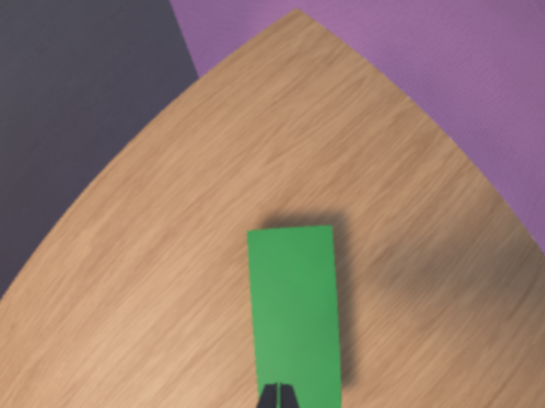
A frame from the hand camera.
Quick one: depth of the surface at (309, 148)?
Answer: 277 millimeters
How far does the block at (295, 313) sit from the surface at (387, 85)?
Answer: 210 millimeters
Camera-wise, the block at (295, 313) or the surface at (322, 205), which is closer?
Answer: the block at (295, 313)
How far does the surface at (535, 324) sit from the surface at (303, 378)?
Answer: 225 millimeters
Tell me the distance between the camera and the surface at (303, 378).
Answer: 213 millimeters
